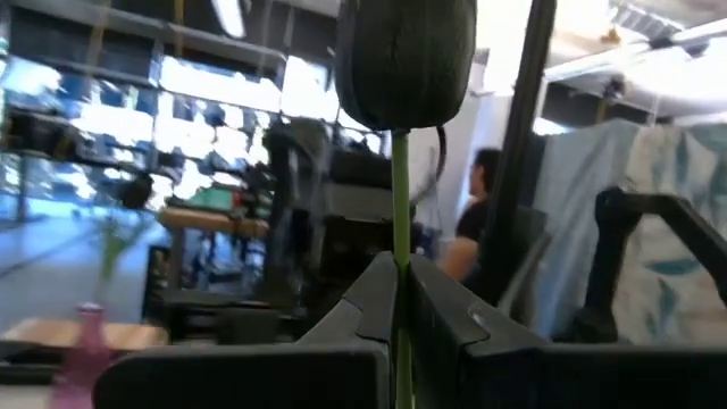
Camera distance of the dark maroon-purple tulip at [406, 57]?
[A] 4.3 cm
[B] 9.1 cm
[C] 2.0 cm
[B]
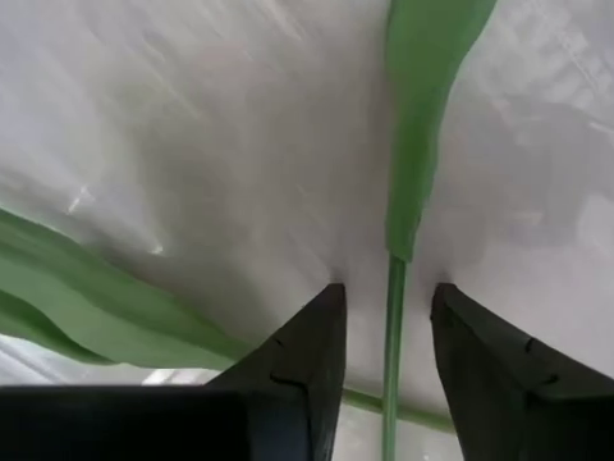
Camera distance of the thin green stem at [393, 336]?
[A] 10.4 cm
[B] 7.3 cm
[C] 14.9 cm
[A]
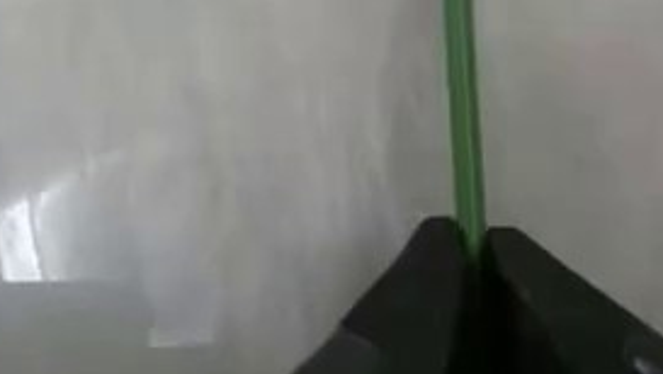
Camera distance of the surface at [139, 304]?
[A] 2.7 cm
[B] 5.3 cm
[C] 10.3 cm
[C]
